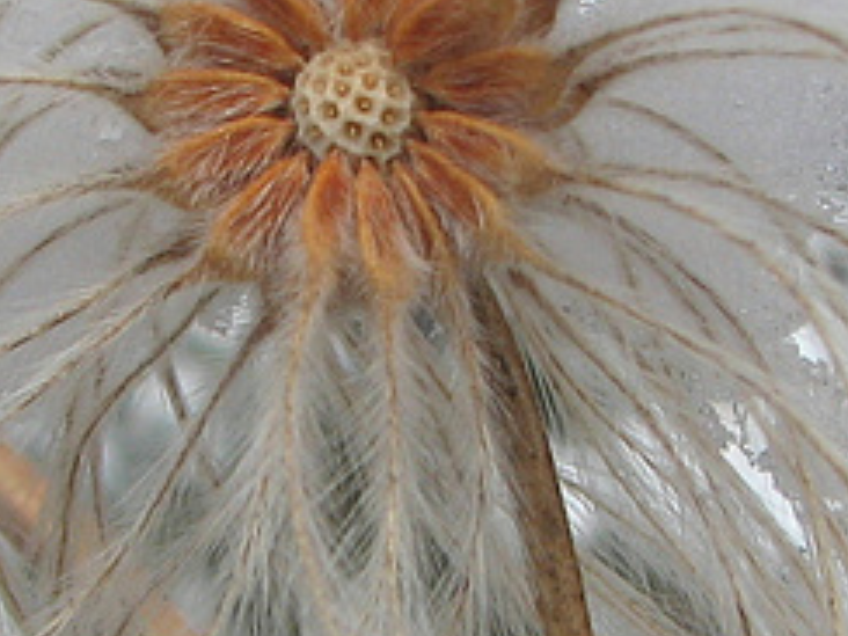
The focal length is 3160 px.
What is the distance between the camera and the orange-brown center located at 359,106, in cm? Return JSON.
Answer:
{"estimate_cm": 9.8}
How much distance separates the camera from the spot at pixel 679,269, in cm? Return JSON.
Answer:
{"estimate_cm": 10.2}
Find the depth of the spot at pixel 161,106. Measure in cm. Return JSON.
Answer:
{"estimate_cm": 9.9}
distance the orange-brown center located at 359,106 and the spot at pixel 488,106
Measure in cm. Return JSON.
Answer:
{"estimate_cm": 0.4}
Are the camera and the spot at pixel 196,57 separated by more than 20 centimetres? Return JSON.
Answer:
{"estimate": false}
